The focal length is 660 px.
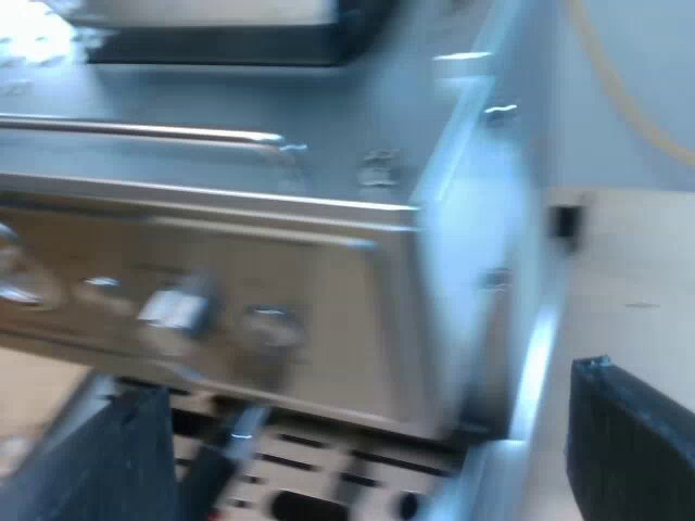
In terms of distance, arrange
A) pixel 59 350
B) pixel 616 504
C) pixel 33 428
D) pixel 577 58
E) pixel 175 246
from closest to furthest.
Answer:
pixel 616 504, pixel 175 246, pixel 59 350, pixel 33 428, pixel 577 58

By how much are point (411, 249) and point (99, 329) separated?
0.13m

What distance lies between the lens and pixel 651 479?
8.4cm

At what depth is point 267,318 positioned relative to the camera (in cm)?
21.2

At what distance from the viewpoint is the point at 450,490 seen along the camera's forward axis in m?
0.39

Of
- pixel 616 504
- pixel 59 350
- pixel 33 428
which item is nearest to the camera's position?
pixel 616 504

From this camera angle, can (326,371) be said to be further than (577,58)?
No

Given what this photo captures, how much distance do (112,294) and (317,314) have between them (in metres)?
0.08

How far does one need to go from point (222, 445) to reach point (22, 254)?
13.0cm

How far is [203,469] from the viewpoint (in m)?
0.30

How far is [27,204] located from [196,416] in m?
0.27

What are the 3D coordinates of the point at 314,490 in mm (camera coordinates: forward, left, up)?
(404, 26, -132)

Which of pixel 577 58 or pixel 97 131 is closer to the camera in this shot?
pixel 97 131

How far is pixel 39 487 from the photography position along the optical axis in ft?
0.24

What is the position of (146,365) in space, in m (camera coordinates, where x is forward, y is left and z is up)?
(0.254, 0.080, -0.035)

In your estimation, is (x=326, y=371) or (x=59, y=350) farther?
(x=59, y=350)

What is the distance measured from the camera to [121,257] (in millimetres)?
216

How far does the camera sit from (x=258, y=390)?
242 millimetres

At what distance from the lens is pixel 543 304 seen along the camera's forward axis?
20.41 inches

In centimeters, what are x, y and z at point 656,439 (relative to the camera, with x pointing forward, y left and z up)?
(8.2, -3.7, -2.0)

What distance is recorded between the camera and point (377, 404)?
22.4cm

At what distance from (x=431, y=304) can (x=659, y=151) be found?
0.53m

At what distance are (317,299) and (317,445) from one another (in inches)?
9.78
